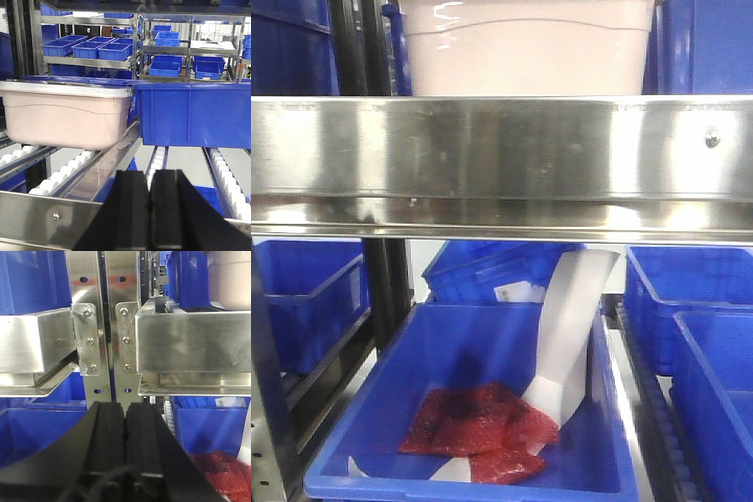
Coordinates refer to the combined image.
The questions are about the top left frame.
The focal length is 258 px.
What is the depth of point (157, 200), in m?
0.09
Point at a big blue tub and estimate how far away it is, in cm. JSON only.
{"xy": [222, 115], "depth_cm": 67.1}
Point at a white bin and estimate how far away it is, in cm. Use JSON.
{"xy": [63, 115], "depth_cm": 59.8}
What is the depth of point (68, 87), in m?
0.56
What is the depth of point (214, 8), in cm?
97.3
